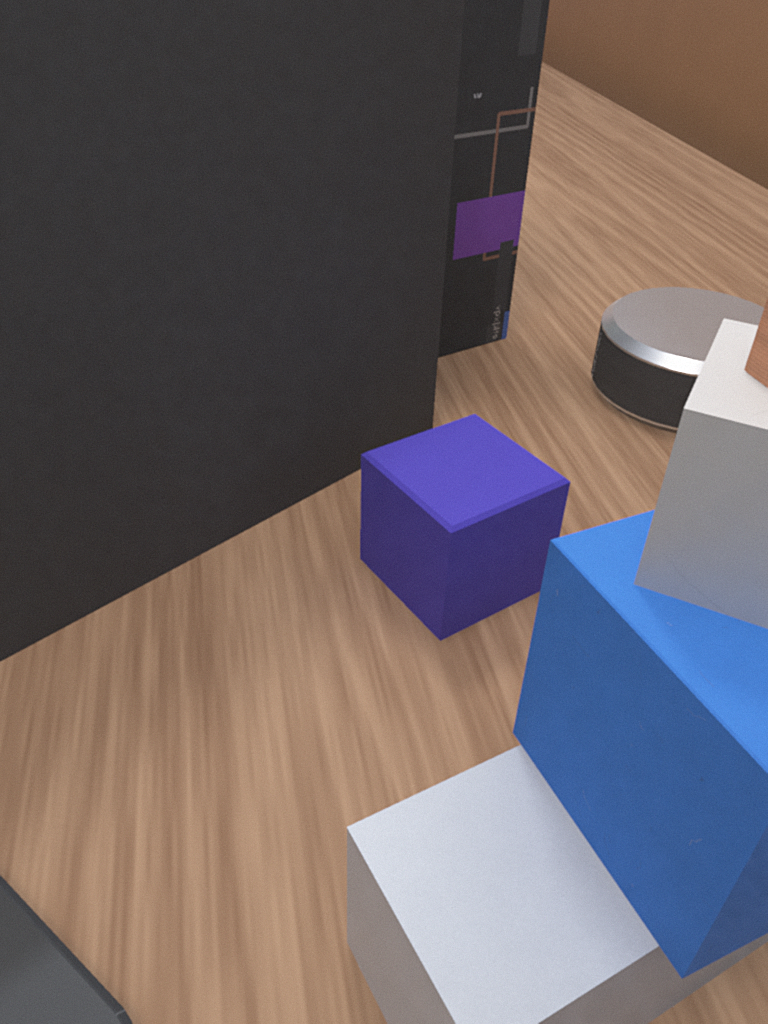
the block located at 458,522 distance from lens (centimetres):
23.5
the can located at 660,349 distance from lens (centimetres):
34.8
dist the block located at 458,522 to the surface at 555,211 (centimetres):
42.5
3D distance between the surface at 10,976 and the can located at 660,349 (centimetres):
30.7
the surface at 555,211 observed depth (centimetres):
58.9
the surface at 74,30 range from camera (centimetres):
18.5
